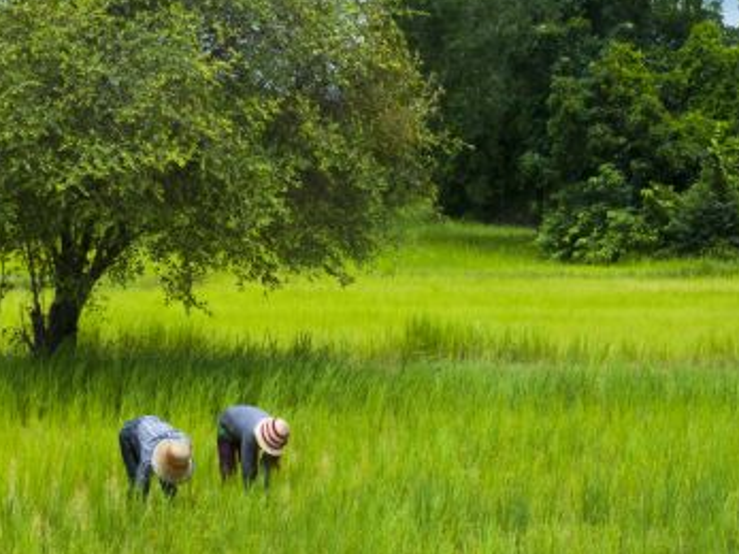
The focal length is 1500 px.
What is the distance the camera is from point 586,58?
157 ft

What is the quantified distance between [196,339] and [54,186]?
4808 mm

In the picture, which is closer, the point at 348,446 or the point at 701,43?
the point at 348,446

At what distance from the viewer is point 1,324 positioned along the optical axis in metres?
21.7

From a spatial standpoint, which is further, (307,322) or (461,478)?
(307,322)

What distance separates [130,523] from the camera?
8607 mm

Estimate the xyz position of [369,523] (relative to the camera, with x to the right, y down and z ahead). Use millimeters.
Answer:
(-6, 1393, 8601)

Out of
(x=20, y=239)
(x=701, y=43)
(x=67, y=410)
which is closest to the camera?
(x=67, y=410)

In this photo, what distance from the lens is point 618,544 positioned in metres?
8.61

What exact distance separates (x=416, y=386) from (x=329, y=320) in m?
7.78

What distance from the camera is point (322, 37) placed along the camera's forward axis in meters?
16.4

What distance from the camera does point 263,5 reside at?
53.2ft

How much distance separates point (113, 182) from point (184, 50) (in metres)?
1.72

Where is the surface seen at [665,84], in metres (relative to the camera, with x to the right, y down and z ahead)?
(9.02, -5.92, 46.45)

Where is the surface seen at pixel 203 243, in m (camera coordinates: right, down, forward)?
(-1.73, -0.34, 15.54)

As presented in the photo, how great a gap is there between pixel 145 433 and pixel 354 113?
8.54m

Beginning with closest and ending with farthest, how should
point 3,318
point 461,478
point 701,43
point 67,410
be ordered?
point 461,478 → point 67,410 → point 3,318 → point 701,43

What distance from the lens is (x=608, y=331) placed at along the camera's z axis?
851 inches

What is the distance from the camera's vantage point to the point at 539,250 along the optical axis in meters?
44.9

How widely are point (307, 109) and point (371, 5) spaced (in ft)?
5.62

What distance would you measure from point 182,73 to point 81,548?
763 cm

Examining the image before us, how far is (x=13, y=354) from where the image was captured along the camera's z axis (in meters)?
16.5

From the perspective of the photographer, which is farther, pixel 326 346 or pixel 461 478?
pixel 326 346
